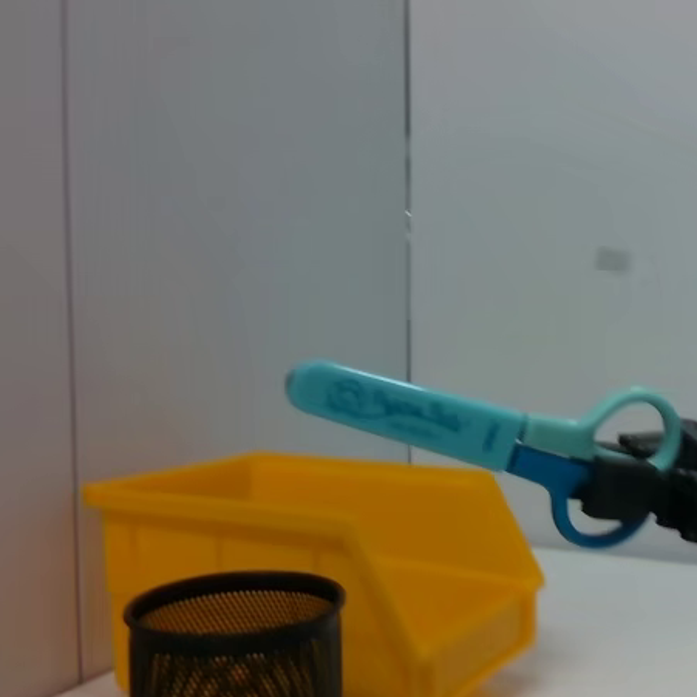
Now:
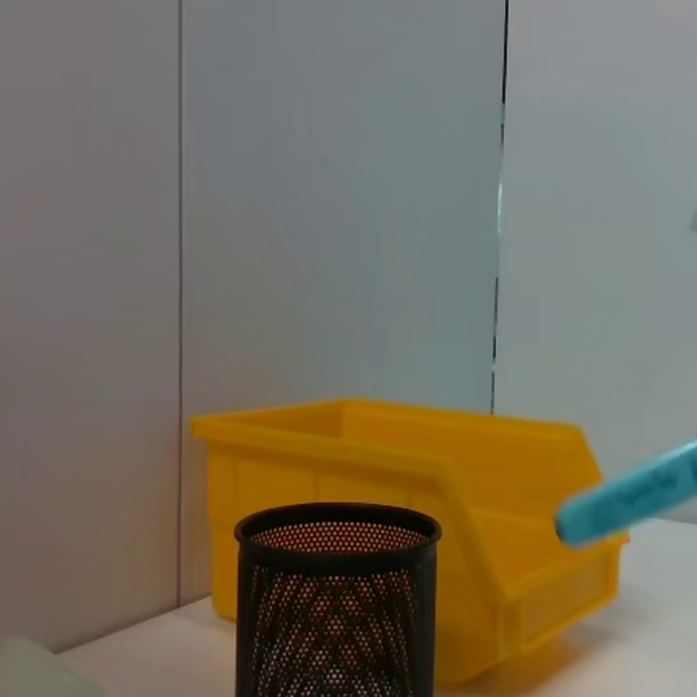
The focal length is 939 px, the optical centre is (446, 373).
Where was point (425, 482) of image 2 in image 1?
[331, 543]
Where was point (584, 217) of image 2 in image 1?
[491, 255]
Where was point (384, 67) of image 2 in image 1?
[279, 113]
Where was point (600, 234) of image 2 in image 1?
[507, 271]
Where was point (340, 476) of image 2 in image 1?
[244, 540]
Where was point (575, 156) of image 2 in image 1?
[479, 196]
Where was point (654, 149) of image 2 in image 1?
[555, 186]
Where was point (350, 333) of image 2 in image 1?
[256, 383]
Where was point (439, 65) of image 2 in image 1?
[337, 110]
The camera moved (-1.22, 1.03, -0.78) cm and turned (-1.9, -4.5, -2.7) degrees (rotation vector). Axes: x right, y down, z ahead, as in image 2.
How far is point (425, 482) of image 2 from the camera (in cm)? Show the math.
In image 1: (331, 543)
Lens distortion: small
Corrected for the turn = (331, 543) rotated by (1.9, 4.5, 2.7) degrees = (399, 506)
Parallax in x = 399 - 425 = -26 px
Pixels from centre = 399 - 446 = -47 px
Depth = (focal length * move right - pixels from centre * move ahead) / parallax = (939 * (-1.22) - (-47) * (-0.78)) / (-26) = (-1145.58 - 36.66) / (-26) = -1182.24 / (-26) = 45.5 cm
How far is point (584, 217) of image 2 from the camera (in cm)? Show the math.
In image 1: (491, 255)
Lens distortion: small
Corrected for the turn = (491, 255) rotated by (1.9, 4.5, 2.7) degrees = (572, 226)
Parallax in x = 572 - 584 = -12 px
Pixels from centre = 572 - 446 = 126 px
Depth = (focal length * move right - pixels from centre * move ahead) / parallax = (939 * (-1.22) - 126 * (-0.78)) / (-12) = (-1145.58 - (-98.28)) / (-12) = -1047.3 / (-12) = 87.3 cm
